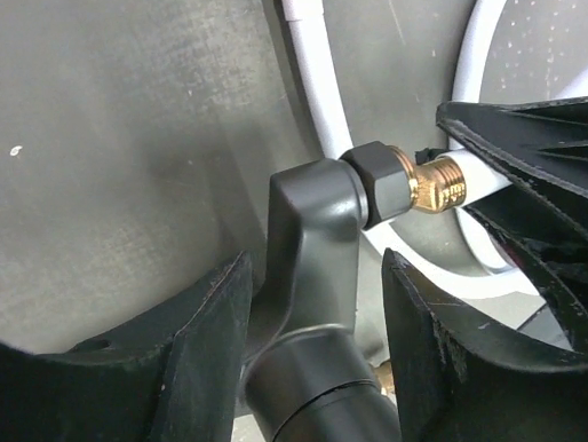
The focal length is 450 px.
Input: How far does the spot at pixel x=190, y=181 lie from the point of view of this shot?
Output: 0.187 m.
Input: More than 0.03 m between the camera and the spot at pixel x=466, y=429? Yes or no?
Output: Yes.
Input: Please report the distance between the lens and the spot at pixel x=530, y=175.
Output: 0.154 m.
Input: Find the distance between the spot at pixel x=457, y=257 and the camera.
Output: 0.296 m.
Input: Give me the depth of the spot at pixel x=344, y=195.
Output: 0.146 m.
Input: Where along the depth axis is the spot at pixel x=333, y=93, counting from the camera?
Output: 0.191 m.
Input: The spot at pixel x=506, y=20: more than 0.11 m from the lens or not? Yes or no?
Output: Yes.
